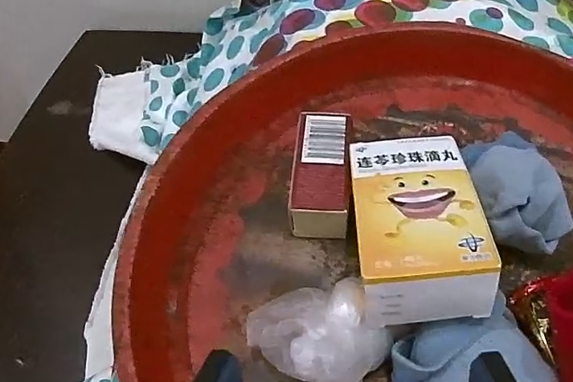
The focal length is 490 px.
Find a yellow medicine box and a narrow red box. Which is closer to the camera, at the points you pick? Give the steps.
Yellow medicine box: at (423, 227), depth: about 18.8 cm
Narrow red box: at (321, 175), depth: about 24.4 cm
Comparison: 18.8 < 24.4
Closer: yellow medicine box
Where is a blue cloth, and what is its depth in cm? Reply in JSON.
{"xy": [444, 372], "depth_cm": 19.5}
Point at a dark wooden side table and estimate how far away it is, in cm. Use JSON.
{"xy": [42, 219], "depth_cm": 43.2}
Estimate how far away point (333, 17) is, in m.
0.324
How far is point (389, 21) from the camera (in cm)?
31.7
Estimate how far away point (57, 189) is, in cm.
44.9
